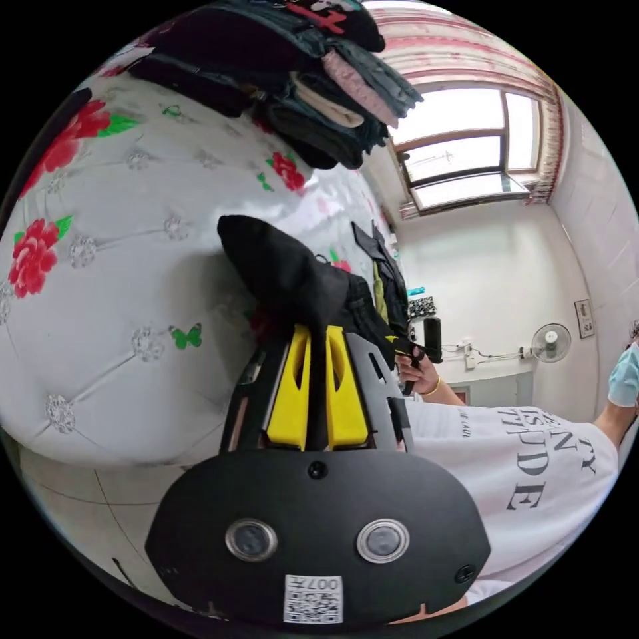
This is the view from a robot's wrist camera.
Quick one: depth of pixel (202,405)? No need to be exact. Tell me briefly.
Somewhere near 17 centimeters.
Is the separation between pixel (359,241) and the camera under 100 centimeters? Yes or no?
yes
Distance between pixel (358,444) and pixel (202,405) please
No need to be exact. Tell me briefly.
Straight line: 18 centimeters.
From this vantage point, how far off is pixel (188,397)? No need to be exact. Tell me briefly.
About 16 centimeters.
